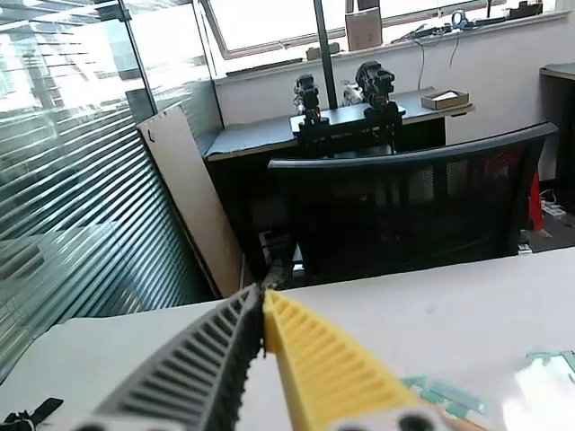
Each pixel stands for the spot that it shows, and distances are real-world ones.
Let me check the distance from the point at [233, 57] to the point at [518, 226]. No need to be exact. ~6 feet
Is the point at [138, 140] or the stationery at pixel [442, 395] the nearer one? The stationery at pixel [442, 395]
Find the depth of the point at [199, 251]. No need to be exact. ~4 feet
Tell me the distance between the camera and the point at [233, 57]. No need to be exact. ~7 feet
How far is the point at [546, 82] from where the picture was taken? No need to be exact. ~7 feet
